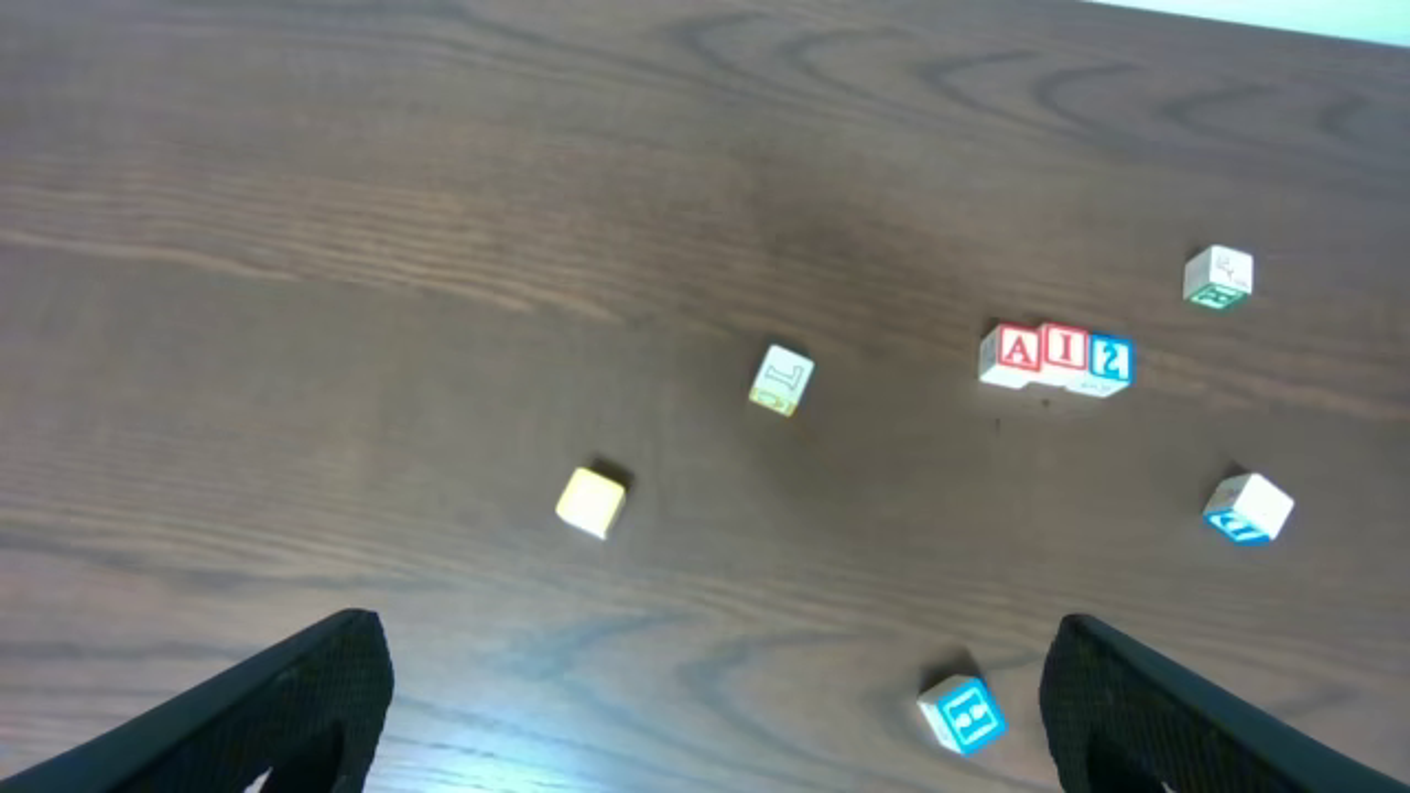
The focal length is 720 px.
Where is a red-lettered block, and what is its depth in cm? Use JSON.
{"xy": [1010, 349], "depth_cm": 46.1}
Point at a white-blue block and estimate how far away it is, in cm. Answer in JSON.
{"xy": [961, 712], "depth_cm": 39.2}
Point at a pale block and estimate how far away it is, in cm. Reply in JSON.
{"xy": [589, 503], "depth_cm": 41.4}
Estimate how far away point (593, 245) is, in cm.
49.9
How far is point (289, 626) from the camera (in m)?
0.410
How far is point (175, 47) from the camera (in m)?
0.528
